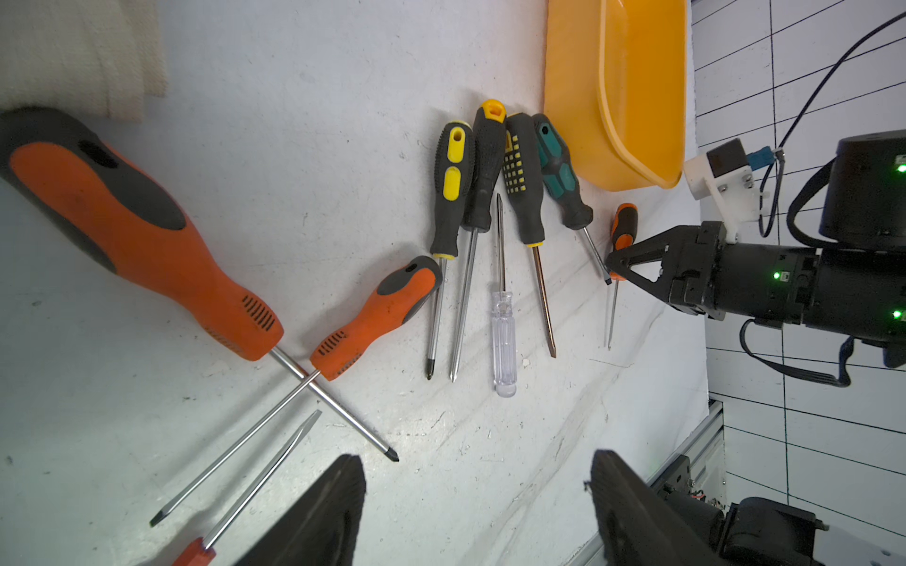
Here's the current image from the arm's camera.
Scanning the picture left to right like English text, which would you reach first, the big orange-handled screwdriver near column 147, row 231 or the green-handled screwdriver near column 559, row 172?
The big orange-handled screwdriver
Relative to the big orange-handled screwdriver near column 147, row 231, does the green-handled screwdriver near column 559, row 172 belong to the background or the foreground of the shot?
The background
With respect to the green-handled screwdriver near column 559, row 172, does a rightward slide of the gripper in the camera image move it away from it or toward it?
Toward it
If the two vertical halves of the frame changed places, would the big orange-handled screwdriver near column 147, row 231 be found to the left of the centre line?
No
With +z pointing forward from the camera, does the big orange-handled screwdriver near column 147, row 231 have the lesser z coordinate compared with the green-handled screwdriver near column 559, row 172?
Yes
